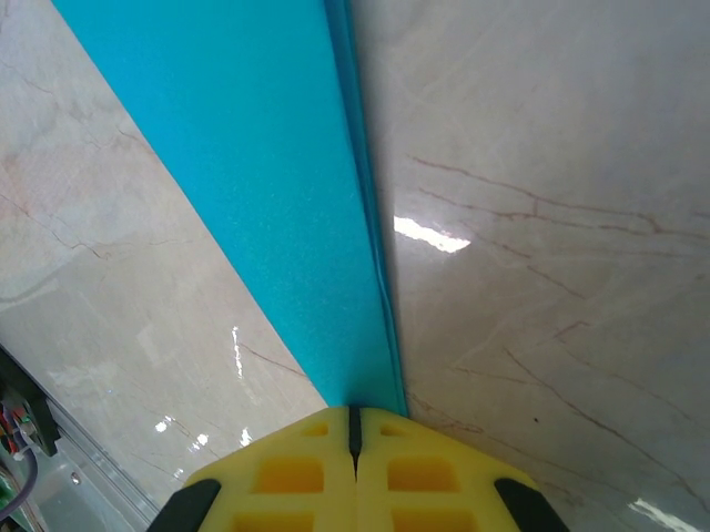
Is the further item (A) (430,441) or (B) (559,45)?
(A) (430,441)

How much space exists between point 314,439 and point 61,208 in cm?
12.6

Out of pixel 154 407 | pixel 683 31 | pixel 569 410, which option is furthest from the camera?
pixel 154 407

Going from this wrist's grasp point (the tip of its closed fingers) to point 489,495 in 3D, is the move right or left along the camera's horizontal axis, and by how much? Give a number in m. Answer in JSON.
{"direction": "right", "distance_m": 0.018}

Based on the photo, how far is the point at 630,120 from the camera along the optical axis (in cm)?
4.6

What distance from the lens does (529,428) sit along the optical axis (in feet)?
0.229

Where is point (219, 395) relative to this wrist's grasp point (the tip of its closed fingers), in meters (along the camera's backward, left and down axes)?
(-0.039, 0.041, 0.004)

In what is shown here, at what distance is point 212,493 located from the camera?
0.200 ft

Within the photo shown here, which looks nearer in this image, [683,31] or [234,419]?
[683,31]

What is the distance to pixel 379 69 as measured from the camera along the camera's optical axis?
6.0 cm

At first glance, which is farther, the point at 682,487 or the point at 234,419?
the point at 234,419

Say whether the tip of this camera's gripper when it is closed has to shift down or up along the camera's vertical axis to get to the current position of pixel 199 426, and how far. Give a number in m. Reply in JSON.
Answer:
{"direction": "down", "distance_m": 0.020}

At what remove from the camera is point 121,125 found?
104 millimetres

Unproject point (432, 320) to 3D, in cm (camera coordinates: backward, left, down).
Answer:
(-7.3, -1.4, 0.9)

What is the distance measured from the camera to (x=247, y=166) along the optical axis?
0.078 metres

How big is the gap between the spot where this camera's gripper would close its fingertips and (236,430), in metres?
0.058

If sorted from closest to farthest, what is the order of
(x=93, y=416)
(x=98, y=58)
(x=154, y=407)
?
(x=98, y=58), (x=154, y=407), (x=93, y=416)

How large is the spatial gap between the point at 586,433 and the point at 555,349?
0.014m

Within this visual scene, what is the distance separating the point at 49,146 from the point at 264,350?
3.73 inches

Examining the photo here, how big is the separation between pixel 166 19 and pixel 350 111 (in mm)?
35

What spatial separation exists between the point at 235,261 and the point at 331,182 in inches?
1.33

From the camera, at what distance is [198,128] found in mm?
80

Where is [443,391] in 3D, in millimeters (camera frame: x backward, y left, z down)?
(-78, -17, 22)

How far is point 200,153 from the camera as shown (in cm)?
8.3

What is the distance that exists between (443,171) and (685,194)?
0.091ft

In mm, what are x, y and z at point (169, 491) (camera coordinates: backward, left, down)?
(-206, 86, 107)

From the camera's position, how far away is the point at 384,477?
65mm
